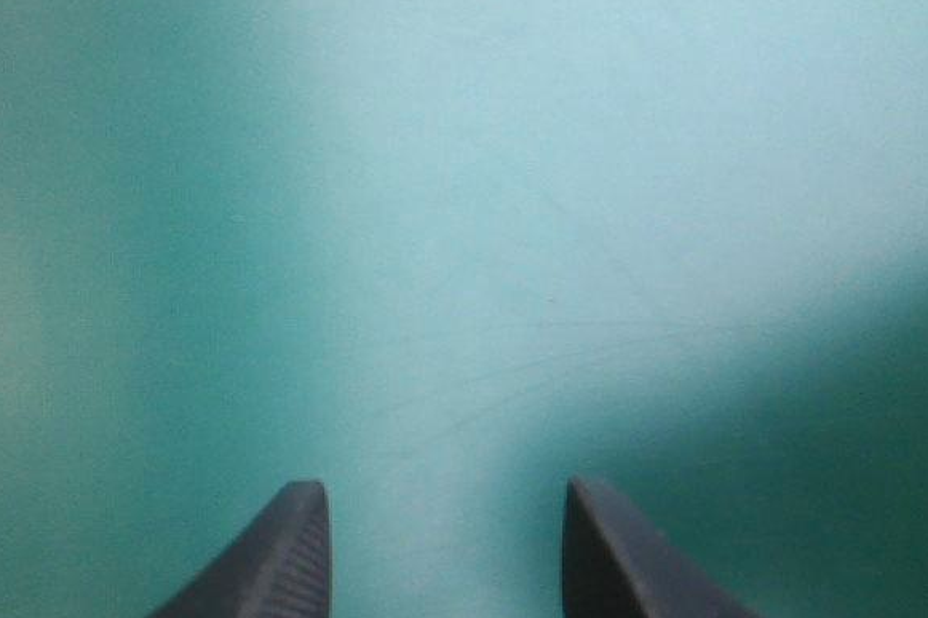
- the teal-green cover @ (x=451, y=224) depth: 0.36 m.
